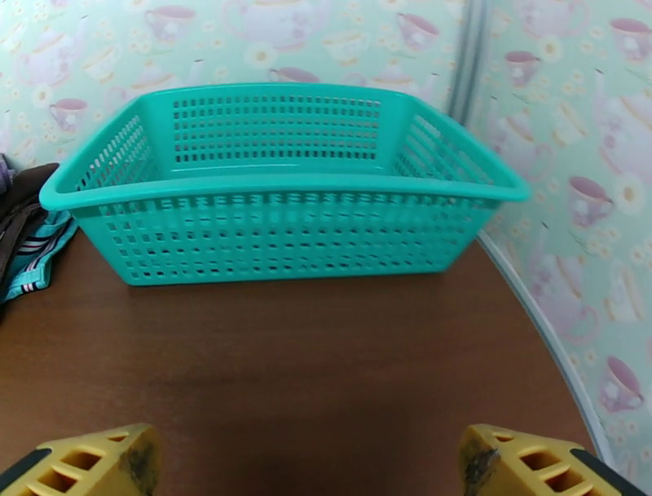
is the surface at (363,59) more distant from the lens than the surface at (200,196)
Yes.
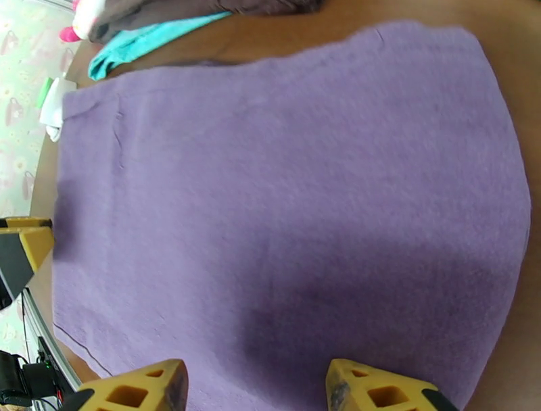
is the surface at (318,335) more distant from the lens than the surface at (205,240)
No.
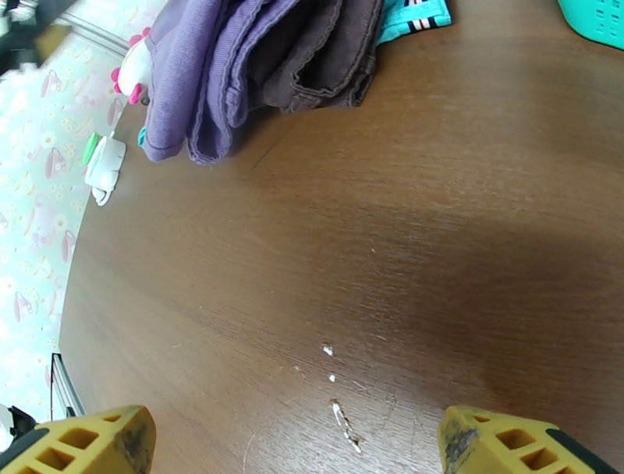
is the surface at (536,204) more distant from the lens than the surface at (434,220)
No.
